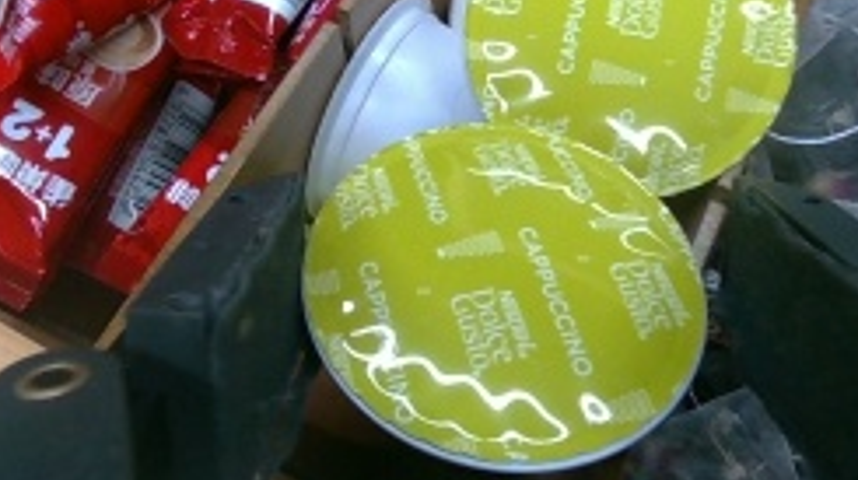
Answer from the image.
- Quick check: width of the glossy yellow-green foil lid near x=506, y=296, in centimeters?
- roughly 4.3 centimeters
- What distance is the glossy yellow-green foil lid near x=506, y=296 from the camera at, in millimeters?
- roughly 81 millimeters
